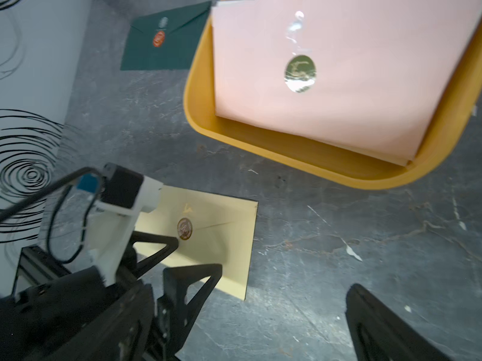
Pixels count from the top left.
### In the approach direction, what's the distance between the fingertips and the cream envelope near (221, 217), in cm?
Around 15.7 cm forward.

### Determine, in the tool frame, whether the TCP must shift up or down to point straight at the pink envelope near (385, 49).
To aim directly at the pink envelope near (385, 49), the end effector must shift, in its own frame, up.

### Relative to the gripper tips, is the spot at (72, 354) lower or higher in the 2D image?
In the 2D image, the spot at (72, 354) appears lower than the gripper tips.

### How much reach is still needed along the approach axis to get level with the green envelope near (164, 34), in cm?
38.8 cm more.

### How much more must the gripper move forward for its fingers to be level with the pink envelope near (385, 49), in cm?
The pink envelope near (385, 49): 11.6 cm.

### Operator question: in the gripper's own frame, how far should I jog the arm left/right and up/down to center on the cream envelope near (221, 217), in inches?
Aligning the claw with the cream envelope near (221, 217) in the tool frame takes 1.5 in to the left and 2.9 in down.

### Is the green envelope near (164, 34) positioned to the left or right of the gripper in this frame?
Left, no doubt.

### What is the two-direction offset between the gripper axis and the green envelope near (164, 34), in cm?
Move the gripper 16.1 cm to the left and 14.6 cm up.

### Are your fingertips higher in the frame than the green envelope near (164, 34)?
No.

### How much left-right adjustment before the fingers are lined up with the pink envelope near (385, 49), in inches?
That's 4.0 in to the right.

